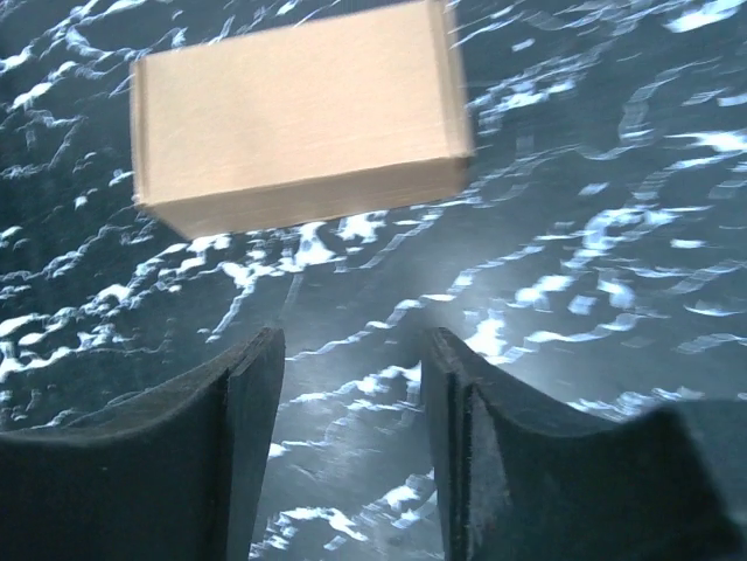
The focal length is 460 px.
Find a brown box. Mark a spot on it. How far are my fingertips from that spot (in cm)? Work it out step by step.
Where the fingertips would meet: at (349, 336), depth ≈ 14.9 cm
Brown box: at (330, 117), depth ≈ 24.4 cm
Ahead = object depth − fingertip depth = 24.4 − 14.9 = 9.5 cm
Right of the fingertips ≈ -1.5 cm
Down from the fingertips ≈ -10.6 cm
Distance = √(ahead² + right² + down²) = √(9.5² + (-1.5)² + (-10.6)²) = 14.3 cm
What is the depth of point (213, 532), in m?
0.09
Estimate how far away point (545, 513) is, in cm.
6.2
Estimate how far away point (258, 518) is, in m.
0.28
